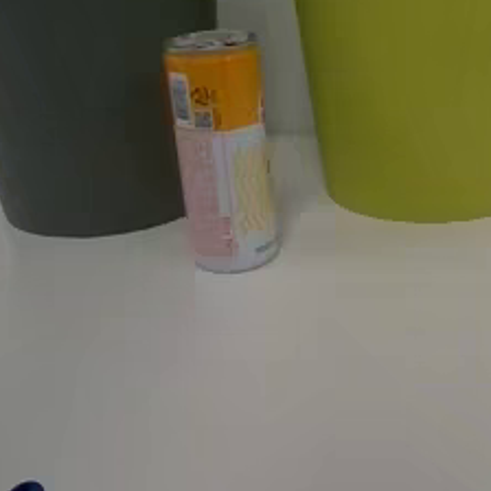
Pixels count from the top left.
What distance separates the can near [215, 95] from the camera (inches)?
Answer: 18.3 in
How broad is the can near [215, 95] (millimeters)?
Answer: 49 mm
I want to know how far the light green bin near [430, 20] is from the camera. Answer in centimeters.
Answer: 49.8 cm
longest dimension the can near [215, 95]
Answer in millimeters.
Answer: 138 mm
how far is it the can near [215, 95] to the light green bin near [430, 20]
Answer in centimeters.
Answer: 13.3 cm
